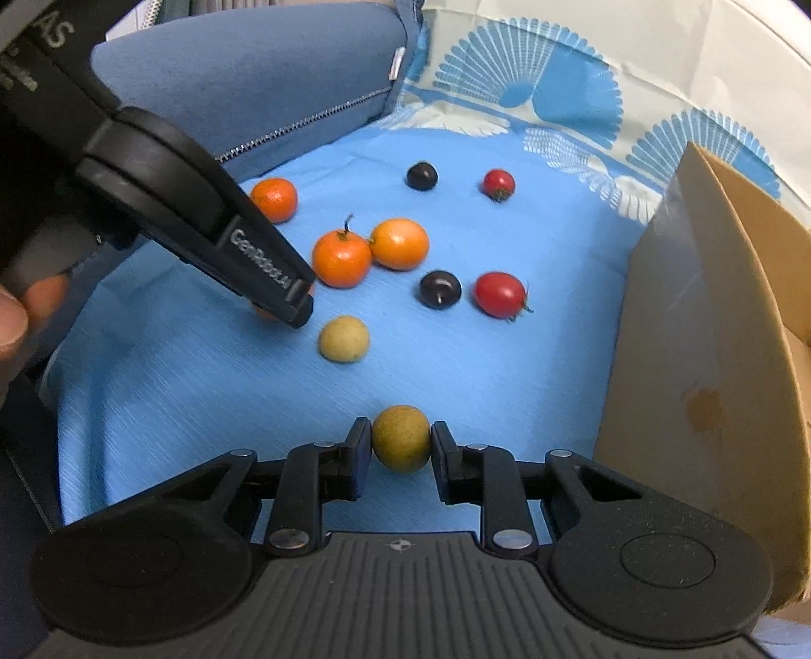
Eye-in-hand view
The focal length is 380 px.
[request] With pixel rows counted downward from the top edge, which has the smaller row number, the dark fruit at x=440, y=289 or the yellow-green fruit at x=401, y=431?
[reply] the dark fruit
[request] Sweeping a ruler's edge top-to-bottom across the picture, which object does it meet first, the yellow-green fruit at x=401, y=431 or the orange fruit at x=398, y=243?
[reply] the orange fruit
